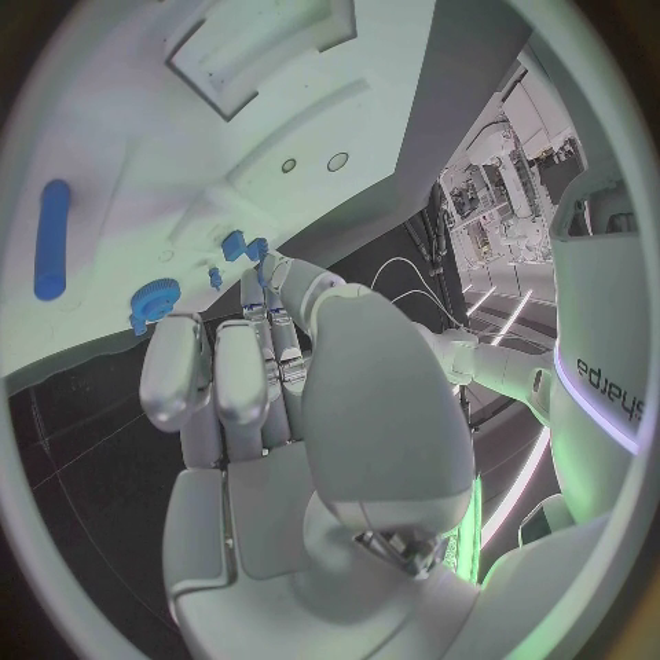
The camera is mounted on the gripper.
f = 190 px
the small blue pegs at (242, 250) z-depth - 17.4 cm.
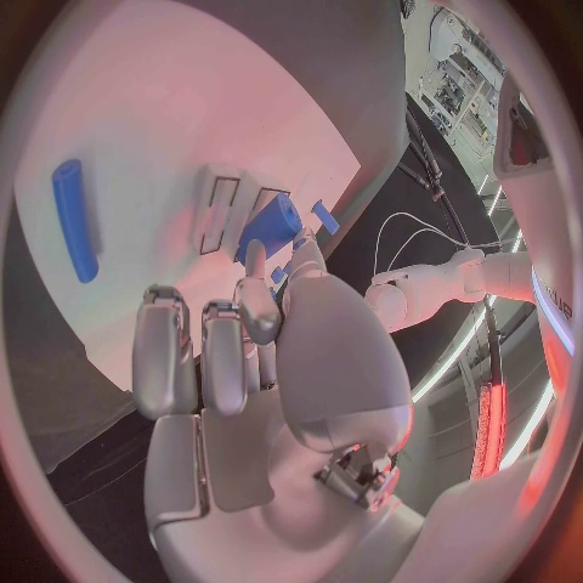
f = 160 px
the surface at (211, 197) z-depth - 9.2 cm.
